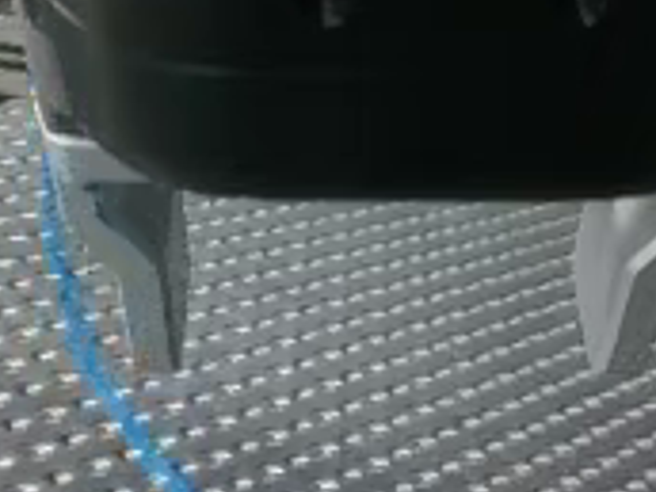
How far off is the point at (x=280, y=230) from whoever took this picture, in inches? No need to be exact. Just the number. 22
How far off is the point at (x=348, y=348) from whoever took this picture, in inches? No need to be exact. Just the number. 20
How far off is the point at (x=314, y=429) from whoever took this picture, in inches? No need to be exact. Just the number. 18
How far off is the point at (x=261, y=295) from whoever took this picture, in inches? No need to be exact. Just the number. 20
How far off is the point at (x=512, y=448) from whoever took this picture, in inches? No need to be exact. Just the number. 19
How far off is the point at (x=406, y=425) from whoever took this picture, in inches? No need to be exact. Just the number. 18
